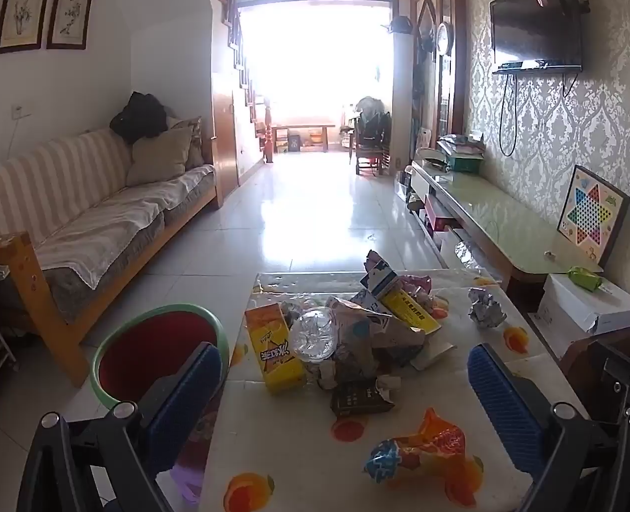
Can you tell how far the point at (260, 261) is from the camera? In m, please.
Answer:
1.65 m
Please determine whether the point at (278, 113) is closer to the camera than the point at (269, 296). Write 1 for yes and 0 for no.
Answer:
0
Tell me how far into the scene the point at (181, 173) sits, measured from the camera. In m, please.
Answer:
1.94 m
